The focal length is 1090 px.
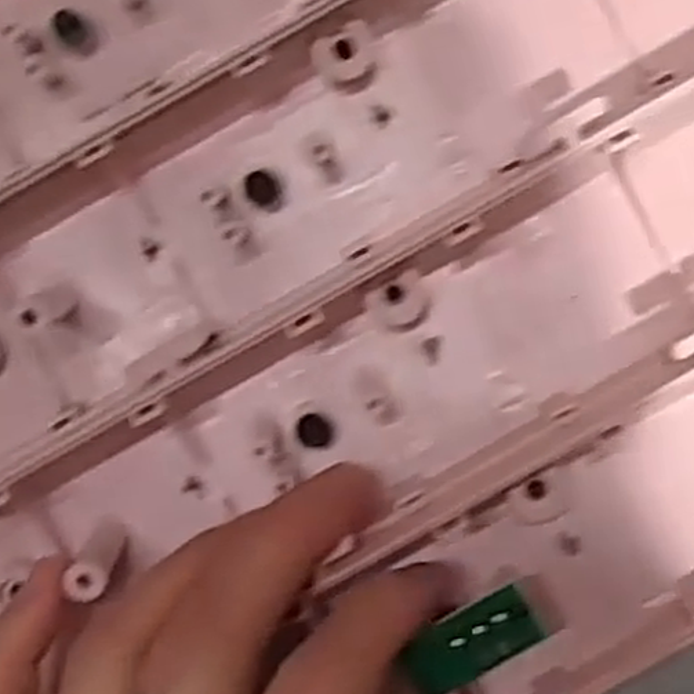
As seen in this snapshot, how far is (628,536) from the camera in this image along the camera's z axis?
0.232 metres

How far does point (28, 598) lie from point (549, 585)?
0.109 metres

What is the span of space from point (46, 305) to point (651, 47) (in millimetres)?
145

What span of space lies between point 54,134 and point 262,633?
0.123 meters

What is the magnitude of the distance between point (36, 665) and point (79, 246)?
8.9 centimetres

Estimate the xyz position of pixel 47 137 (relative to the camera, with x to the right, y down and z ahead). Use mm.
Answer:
(-67, -47, 252)

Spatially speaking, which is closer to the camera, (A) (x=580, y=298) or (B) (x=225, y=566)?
(B) (x=225, y=566)

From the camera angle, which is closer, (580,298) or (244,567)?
(244,567)

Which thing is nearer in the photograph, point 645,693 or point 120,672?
point 120,672

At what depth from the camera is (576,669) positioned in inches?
9.05

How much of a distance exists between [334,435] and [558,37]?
0.332ft

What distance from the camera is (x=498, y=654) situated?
219 mm

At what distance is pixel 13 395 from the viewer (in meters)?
0.250

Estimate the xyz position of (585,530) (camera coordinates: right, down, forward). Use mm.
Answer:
(52, 40, 233)

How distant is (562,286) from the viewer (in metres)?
0.235

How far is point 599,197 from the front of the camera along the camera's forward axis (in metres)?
0.236

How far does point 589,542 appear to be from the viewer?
0.233 meters

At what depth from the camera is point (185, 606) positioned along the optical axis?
0.206 metres

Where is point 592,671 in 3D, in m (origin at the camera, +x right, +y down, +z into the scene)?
(0.053, 0.070, 0.227)

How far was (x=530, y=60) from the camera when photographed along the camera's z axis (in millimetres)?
241

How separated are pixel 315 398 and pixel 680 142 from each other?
3.91 inches
